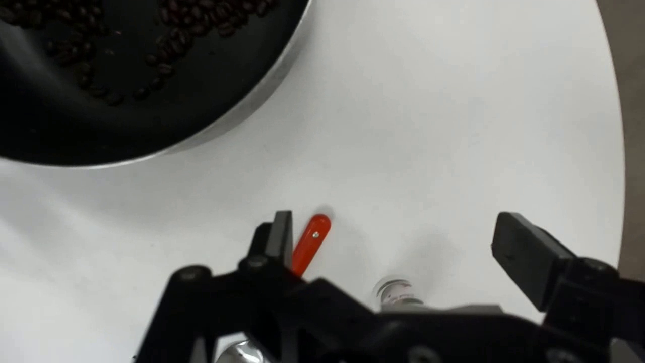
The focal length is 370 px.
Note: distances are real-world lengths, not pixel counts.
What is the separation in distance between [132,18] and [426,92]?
9.06 inches

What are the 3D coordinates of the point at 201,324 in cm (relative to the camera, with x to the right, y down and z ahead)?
(-2.8, 3.4, 8.7)

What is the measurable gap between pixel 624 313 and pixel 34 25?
0.37m

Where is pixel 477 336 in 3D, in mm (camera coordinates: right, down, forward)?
(37, 37, 88)

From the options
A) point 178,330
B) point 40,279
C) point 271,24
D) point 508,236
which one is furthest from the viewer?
point 40,279

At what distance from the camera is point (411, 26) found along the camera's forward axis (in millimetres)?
288

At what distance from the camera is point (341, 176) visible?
0.30 meters

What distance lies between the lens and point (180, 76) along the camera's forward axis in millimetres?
285

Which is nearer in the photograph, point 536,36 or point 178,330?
point 178,330

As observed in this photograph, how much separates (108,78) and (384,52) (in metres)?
0.21

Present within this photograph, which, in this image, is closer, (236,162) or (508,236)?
(508,236)

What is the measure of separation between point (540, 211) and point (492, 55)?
0.444 feet

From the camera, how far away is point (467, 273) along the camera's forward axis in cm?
31.6

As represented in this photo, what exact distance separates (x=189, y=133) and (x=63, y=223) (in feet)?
0.43

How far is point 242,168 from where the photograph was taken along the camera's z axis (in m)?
0.30

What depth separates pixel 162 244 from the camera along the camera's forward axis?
30.9 centimetres

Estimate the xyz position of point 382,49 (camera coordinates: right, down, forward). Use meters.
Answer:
(0.047, -0.103, 0.288)

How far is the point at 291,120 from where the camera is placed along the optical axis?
294 mm

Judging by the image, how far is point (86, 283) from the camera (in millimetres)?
313

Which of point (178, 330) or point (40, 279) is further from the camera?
point (40, 279)

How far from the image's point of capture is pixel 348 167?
0.30m

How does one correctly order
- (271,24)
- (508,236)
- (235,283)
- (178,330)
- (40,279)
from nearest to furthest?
(178,330), (235,283), (508,236), (271,24), (40,279)

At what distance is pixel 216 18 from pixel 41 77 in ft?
0.44
